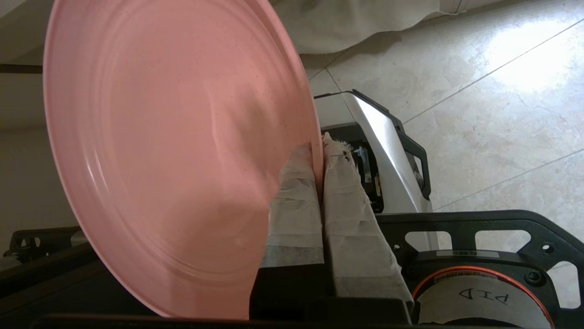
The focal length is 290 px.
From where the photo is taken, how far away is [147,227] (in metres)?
0.207

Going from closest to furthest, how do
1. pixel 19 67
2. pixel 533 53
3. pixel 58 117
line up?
pixel 58 117 < pixel 19 67 < pixel 533 53

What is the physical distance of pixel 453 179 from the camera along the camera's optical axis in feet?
3.343

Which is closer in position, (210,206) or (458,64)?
(210,206)

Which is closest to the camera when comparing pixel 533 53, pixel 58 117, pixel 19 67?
pixel 58 117

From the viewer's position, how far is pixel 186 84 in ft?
0.621

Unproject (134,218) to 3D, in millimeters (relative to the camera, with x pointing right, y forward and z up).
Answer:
(-111, 207, -36)

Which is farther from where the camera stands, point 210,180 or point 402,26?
point 402,26

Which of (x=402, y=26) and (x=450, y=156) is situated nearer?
(x=402, y=26)

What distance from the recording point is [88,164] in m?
0.197

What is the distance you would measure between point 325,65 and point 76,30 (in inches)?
39.92

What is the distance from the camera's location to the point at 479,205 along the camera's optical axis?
3.290 ft

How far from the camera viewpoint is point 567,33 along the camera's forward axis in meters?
0.809

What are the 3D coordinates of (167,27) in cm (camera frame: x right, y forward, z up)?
(-7.4, 17.3, 8.2)

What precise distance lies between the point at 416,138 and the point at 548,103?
37.6 centimetres

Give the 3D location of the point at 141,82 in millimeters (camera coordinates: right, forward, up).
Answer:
(-99, 192, 55)

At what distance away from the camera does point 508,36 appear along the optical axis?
0.857 m

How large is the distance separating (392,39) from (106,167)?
1.007 meters

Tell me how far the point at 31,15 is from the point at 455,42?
3.339 feet

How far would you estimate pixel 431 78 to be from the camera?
0.967 m

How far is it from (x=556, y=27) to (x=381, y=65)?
1.570ft

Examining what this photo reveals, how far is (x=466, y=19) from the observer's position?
887 mm

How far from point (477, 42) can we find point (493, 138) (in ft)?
0.994
